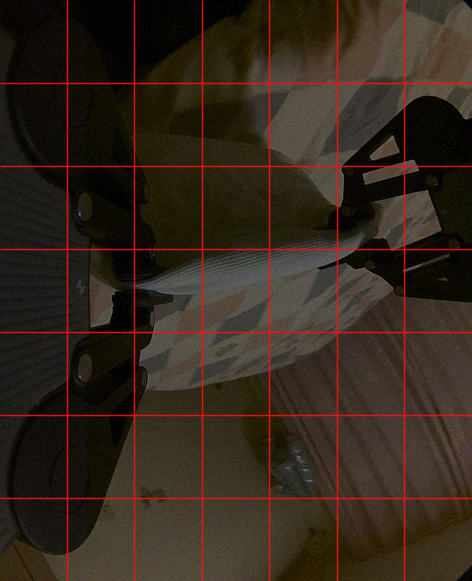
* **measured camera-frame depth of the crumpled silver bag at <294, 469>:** 6.2ft
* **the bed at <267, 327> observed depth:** 2.5ft
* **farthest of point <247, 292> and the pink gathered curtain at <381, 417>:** the pink gathered curtain at <381, 417>
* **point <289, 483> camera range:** 6.4ft
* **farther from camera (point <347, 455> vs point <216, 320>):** point <347, 455>
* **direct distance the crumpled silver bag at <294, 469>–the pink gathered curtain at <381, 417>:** 2.9ft
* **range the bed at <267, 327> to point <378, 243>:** 2.0ft
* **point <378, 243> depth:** 0.5ft
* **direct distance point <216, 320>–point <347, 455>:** 7.3ft
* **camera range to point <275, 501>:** 6.4ft
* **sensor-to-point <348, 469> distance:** 6.0ft
